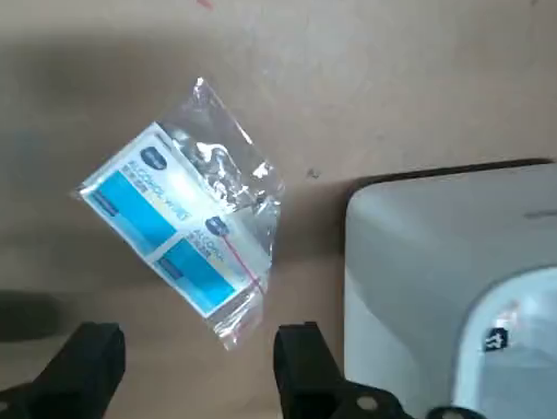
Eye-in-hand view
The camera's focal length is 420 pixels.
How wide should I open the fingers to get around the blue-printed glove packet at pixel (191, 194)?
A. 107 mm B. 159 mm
A.
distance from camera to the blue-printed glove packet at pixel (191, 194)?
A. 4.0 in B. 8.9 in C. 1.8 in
B.
